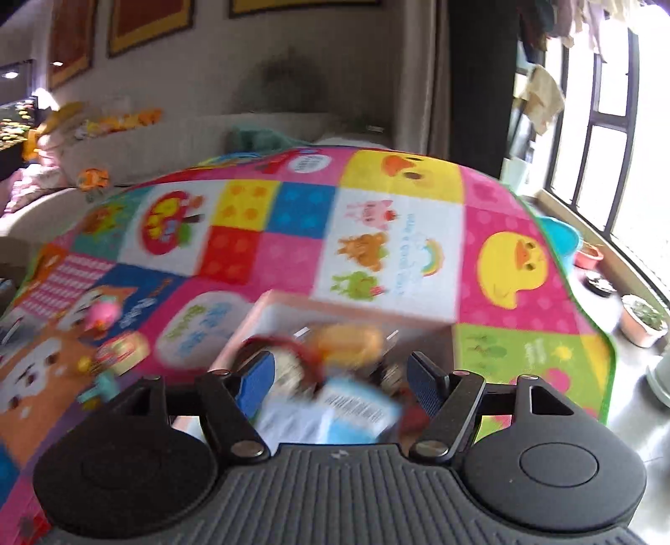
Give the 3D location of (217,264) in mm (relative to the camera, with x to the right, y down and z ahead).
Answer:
(-189, -28, 462)

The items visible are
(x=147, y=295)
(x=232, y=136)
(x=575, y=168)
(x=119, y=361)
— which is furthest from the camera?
(x=575, y=168)

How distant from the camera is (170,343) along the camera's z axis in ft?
1.091

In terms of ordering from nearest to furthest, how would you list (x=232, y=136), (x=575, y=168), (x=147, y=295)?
1. (x=147, y=295)
2. (x=232, y=136)
3. (x=575, y=168)

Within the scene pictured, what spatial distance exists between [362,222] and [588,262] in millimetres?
2116

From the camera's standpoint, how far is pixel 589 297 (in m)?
1.430

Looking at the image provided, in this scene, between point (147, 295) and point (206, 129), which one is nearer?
point (147, 295)

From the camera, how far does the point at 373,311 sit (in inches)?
11.90

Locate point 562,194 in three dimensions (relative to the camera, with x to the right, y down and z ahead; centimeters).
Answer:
(239.7, -94.0, 262.7)

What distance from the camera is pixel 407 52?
625 mm

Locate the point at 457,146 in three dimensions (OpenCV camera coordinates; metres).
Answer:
(0.358, -0.409, 0.831)

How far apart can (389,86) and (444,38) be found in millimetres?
513

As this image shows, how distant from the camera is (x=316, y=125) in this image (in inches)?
39.95

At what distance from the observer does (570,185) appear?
2.445 meters

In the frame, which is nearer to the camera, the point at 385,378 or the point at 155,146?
the point at 385,378

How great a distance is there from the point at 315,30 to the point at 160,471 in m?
1.437

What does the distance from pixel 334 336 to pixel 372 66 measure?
1.190m

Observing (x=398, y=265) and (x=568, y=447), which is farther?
(x=398, y=265)

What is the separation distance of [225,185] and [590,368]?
2.066 feet

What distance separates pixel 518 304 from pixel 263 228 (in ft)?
1.307

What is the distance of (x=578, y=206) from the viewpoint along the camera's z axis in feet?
7.554

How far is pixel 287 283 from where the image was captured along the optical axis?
0.442 m

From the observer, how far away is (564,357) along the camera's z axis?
318mm
